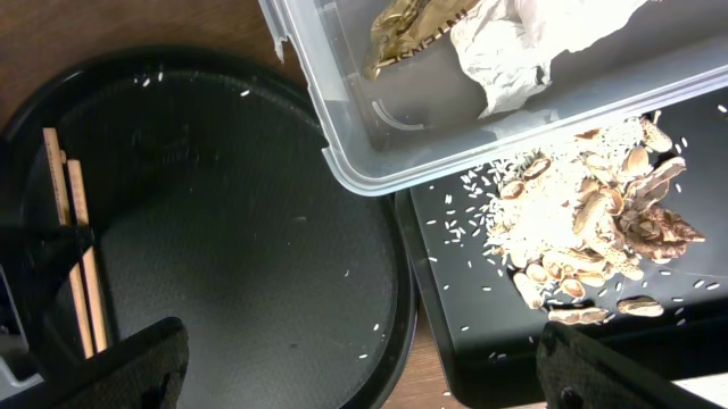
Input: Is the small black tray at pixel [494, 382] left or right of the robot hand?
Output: Right.
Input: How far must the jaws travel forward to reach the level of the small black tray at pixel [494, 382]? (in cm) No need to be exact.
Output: 13 centimeters.
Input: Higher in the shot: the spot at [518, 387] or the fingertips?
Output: The fingertips.
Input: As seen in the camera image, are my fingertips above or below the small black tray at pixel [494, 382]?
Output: Above.
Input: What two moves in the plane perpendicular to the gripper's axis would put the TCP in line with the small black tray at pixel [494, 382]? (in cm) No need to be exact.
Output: Right by 10 centimeters; down by 17 centimeters.
